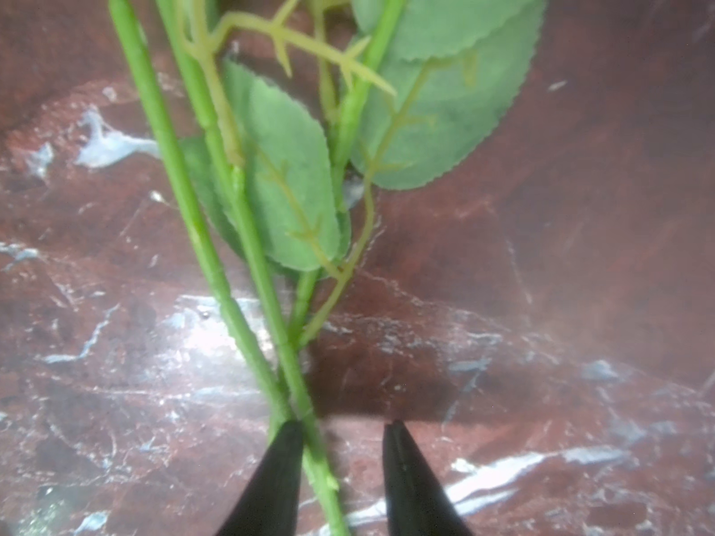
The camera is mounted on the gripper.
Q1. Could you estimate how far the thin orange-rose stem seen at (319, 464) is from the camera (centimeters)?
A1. 10.9 centimeters

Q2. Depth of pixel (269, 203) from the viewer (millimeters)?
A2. 78 millimeters

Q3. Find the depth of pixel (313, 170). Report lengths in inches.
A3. 2.9 inches

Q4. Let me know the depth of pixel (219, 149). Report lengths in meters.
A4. 0.073 meters

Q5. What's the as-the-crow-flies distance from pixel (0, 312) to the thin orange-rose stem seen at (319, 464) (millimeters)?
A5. 119 millimeters

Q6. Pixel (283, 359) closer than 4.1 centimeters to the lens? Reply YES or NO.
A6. NO

